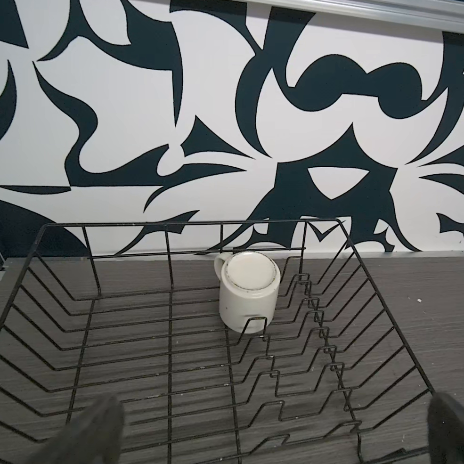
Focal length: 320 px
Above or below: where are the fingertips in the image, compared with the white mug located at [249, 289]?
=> The fingertips appear below the white mug located at [249, 289] in the image.
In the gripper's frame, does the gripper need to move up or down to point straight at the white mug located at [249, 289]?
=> Go down.
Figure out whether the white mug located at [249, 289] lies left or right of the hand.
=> Left, I think.
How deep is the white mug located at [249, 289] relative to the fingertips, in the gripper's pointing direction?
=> 27.8 centimetres ahead.
